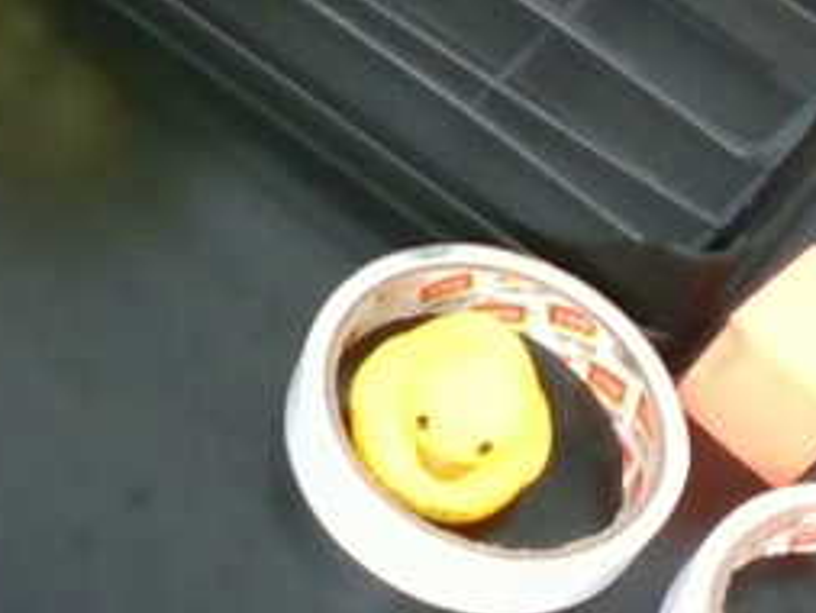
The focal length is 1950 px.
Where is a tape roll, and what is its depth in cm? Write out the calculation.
Position in the image: (427, 559)
Endpoints: (304, 343), (662, 522)
Size in pixels = √((662 − 304)² + (522 − 343)²) = 400 px
Actual size ≈ 9.1 cm
Distance from the camera = focal length × actual size / size in pixels = 1950 × 9.1 / 400 = 44.4 cm
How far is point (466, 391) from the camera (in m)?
0.434
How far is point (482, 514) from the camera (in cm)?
45.0
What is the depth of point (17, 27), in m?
0.513
